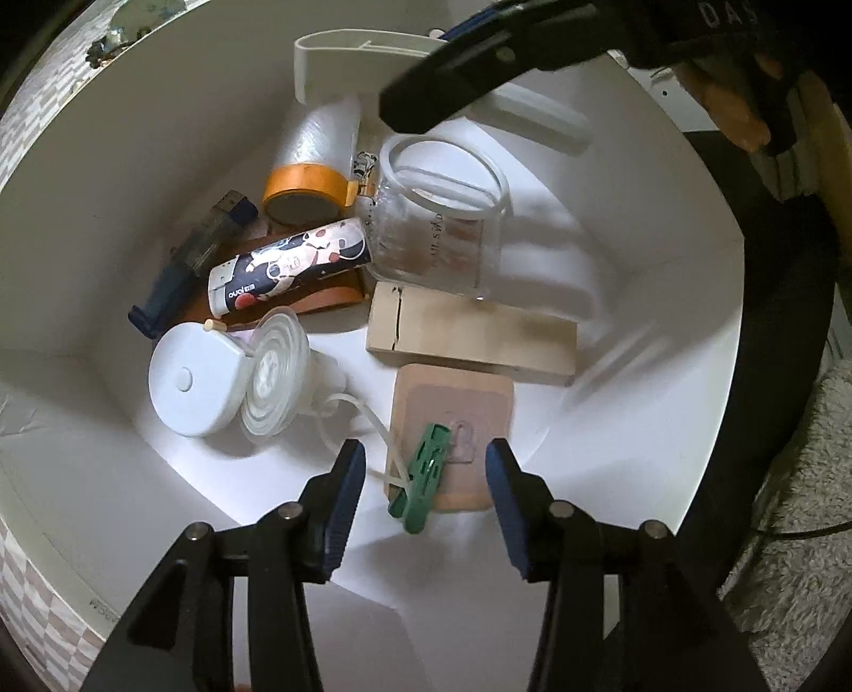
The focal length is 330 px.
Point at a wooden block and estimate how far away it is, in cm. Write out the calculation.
Location: (469, 341)
Endpoints: (468, 370), (477, 301)
Apparent span = √((477 − 468)² + (370 − 301)²) = 70 px
Real span ≈ 3.6 cm
Depth = focal length × real span / apparent span = 330 × 3.6 / 70 = 17.0 cm
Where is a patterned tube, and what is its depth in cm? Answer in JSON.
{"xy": [288, 271], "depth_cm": 13.2}
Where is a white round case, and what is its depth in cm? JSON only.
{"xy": [191, 383], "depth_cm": 11.7}
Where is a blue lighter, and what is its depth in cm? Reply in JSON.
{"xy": [191, 266], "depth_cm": 12.4}
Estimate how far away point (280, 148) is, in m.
0.12
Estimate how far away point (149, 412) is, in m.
0.13
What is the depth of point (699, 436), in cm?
9.2
